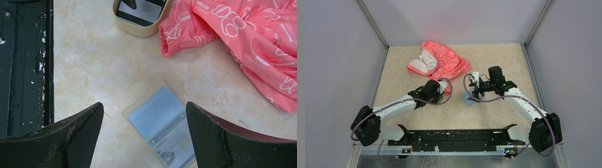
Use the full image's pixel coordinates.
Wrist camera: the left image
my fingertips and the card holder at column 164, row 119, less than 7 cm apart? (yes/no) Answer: no
